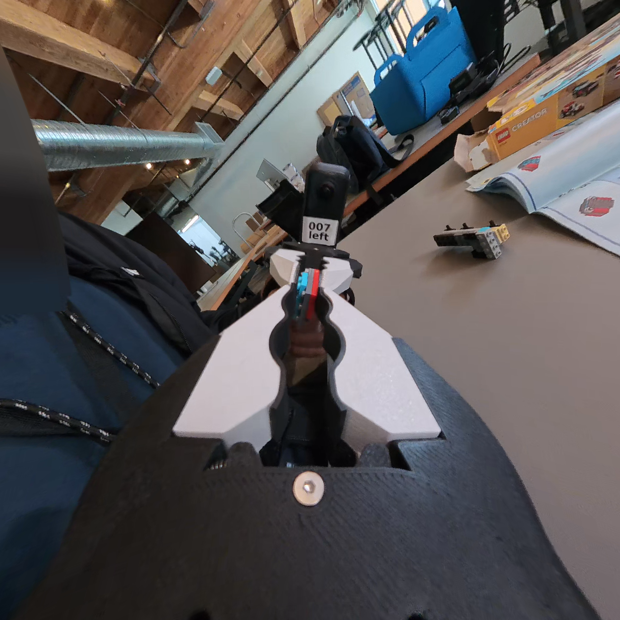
Q1. How far back from the lens is the yellow lego box at 543,117 in mm? Number only.
A1. 348

Q2. How far away from the viewer does the spot at 162,283 sit in mm? Number only.
A2. 365

Q3. what's the real distance the dark blue jacket at 50,369 to the yellow lego box at 543,117
Measure in mm. Number only.
A3. 613

